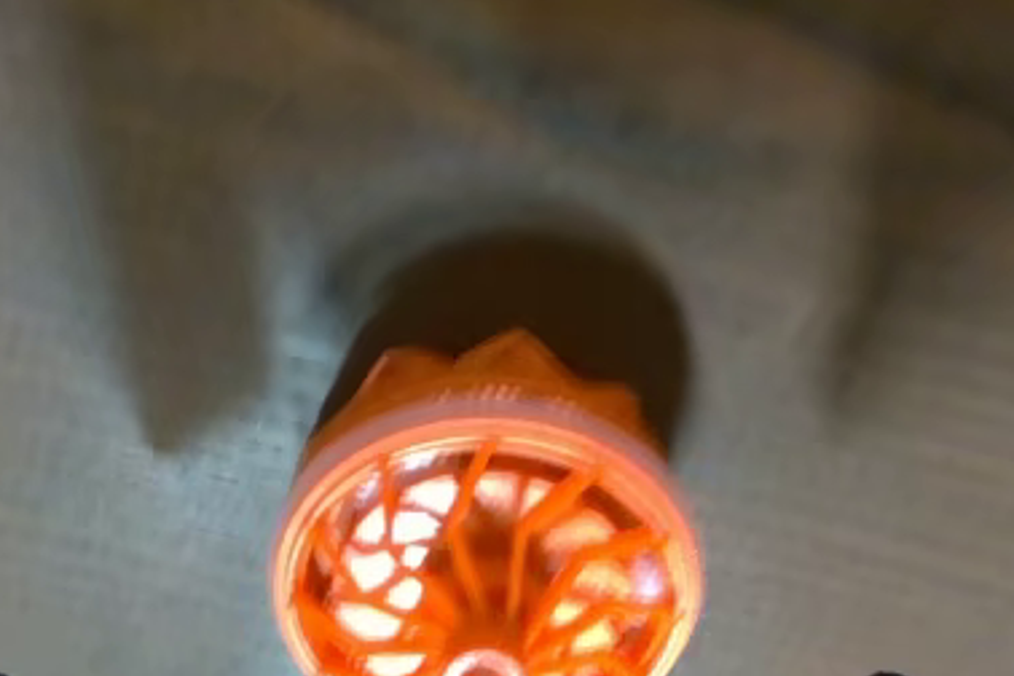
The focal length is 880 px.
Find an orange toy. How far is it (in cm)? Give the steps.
Pixel: (492, 559)
Edges: (273, 576), (681, 516)
Size in the image = sqrt((681 - 273)^2 + (576 - 516)^2) = 412 px
True size: about 4.7 cm
Depth = focal length * true size / size in the image = 880 * 4.7 / 412 = 10.0 cm
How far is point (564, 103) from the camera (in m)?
0.098
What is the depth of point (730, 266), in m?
0.106
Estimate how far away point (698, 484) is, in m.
0.121
